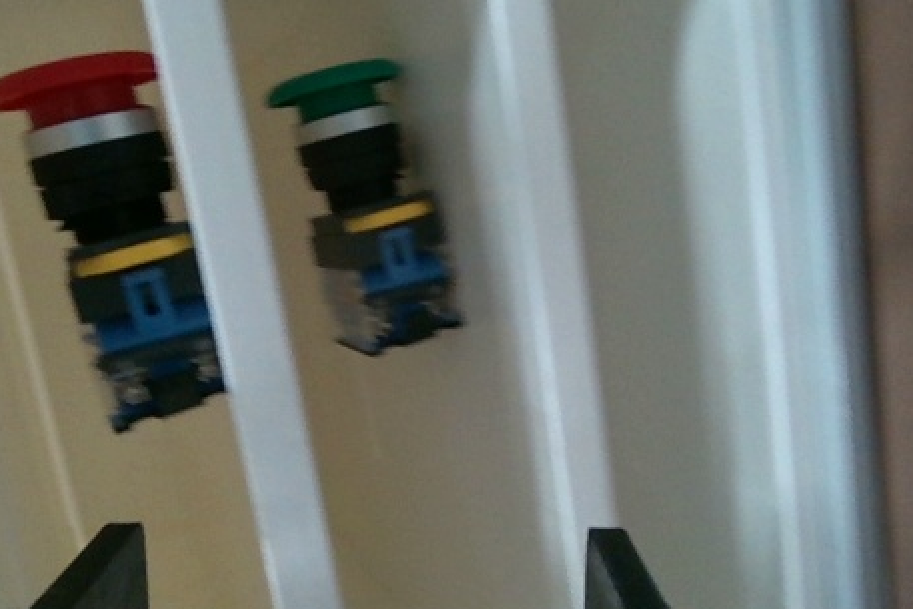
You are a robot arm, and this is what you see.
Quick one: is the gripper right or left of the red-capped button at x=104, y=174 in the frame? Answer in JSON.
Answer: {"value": "right"}
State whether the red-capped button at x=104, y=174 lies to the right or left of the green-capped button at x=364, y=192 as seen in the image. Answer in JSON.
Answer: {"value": "left"}
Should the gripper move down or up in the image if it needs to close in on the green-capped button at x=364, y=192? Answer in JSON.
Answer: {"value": "up"}
